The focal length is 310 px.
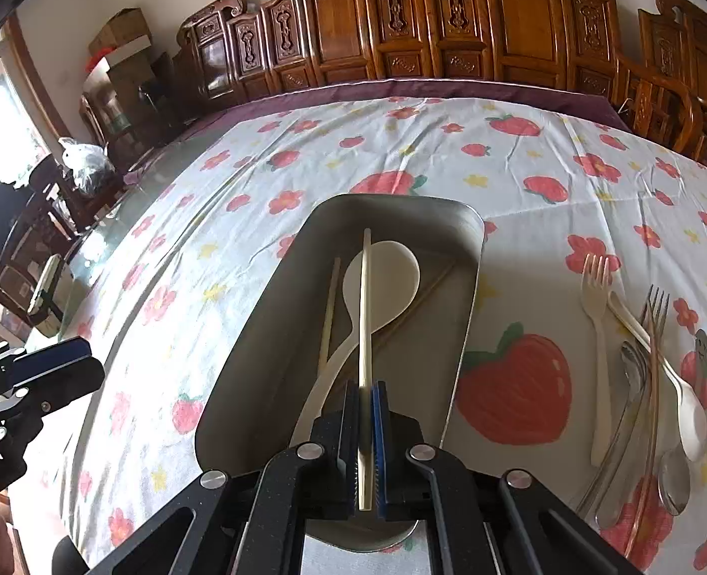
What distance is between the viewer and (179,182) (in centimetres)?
50.5

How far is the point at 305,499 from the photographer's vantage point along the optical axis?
0.06m

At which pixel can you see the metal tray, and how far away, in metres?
(462, 338), 0.193 metres

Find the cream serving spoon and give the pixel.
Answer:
(382, 277)

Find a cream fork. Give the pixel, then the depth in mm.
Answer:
[599, 328], 168 mm

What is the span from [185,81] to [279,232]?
5.741 feet

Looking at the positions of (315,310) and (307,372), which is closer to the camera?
(307,372)

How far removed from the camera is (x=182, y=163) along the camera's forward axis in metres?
0.58

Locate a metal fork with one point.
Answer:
[654,338]

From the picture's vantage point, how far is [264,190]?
1.228 ft

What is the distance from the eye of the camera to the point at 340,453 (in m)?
0.08

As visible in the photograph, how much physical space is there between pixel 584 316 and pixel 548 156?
23.3cm

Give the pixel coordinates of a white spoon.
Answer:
(687, 404)

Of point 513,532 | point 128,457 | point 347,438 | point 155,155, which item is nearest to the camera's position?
point 513,532

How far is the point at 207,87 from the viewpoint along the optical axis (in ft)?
4.23

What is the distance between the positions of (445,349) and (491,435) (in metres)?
0.06

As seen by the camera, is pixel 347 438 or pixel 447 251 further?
pixel 447 251

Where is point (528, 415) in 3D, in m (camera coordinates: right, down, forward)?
(0.104, 0.074, 0.151)

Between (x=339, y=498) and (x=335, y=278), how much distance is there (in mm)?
191

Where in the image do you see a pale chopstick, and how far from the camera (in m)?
(365, 298), 0.157 m

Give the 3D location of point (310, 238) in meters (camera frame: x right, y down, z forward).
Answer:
(-0.031, -0.035, 0.220)

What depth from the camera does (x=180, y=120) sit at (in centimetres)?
137.6

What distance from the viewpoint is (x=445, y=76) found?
0.91m
